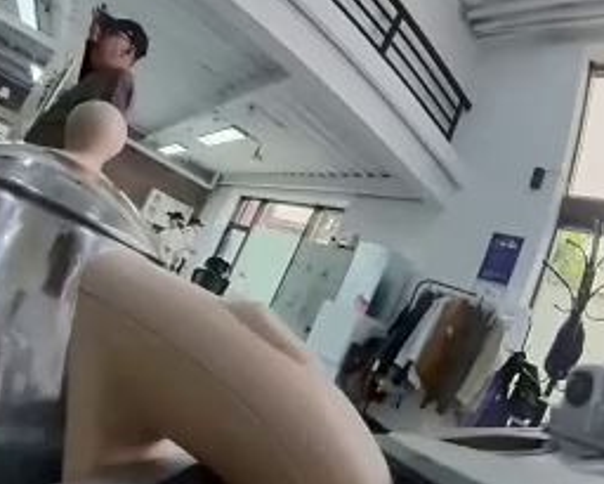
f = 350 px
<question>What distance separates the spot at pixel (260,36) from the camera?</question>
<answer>approx. 2.22 m</answer>
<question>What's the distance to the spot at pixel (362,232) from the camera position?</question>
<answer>approx. 4.30 m</answer>
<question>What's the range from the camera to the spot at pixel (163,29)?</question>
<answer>approx. 3.05 m</answer>
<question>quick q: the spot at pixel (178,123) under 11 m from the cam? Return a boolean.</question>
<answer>true</answer>
